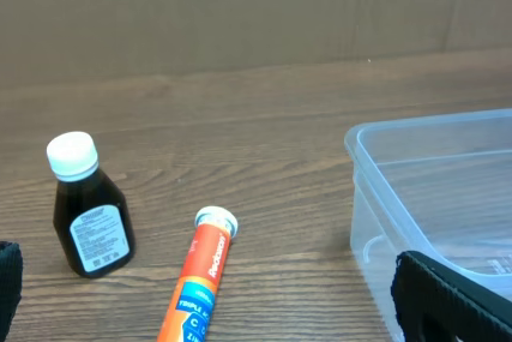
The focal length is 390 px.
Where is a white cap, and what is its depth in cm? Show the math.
Location: (73, 155)
Edge pixels: (65, 133), (80, 179)
Size in pixels = √((80 − 65)² + (179 − 133)²) = 48 px
True size ≈ 3.3 cm
Distance from the camera = focal length × true size ÷ size in pixels = 390 × 3.3 ÷ 48 = 26.8 cm
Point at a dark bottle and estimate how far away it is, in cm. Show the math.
Location: (91, 217)
Edge pixels: (54, 212), (123, 195)
Size in pixels = √((123 − 54)² + (212 − 195)²) = 71 px
True size ≈ 4.7 cm
Distance from the camera = focal length × true size ÷ size in pixels = 390 × 4.7 ÷ 71 = 25.8 cm
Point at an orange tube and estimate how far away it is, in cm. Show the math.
Location: (193, 301)
Edge pixels: (181, 271), (218, 284)
Size in pixels = √((218 − 181)² + (284 − 271)²) = 39 px
True size ≈ 2.6 cm
Distance from the camera = focal length × true size ÷ size in pixels = 390 × 2.6 ÷ 39 = 26.0 cm
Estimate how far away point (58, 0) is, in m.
0.552
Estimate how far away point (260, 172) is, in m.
0.389
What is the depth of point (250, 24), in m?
0.577
